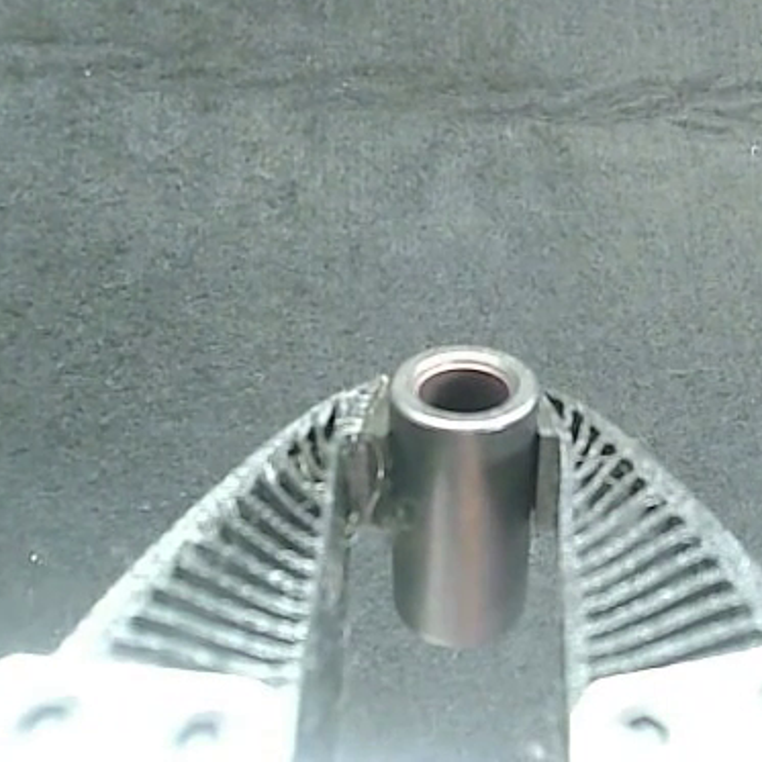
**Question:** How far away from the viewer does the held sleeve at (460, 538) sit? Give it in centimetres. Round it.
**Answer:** 12

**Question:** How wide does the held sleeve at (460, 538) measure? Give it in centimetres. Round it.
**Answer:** 2

